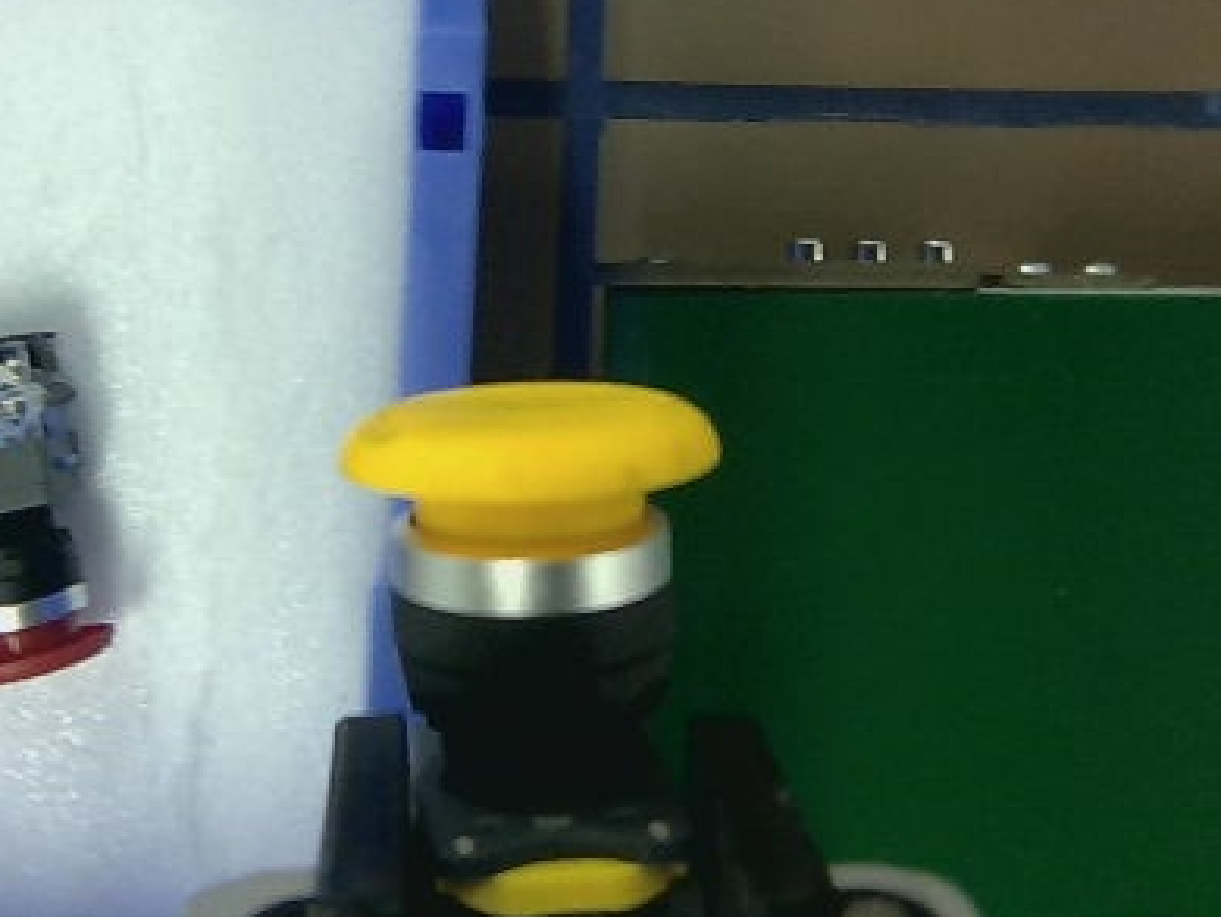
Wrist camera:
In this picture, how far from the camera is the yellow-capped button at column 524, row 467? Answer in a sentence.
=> The yellow-capped button at column 524, row 467 has a depth from the camera of 14.1cm.
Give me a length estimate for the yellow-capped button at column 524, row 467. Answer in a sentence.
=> The actual length of the yellow-capped button at column 524, row 467 is close to 3.7cm.
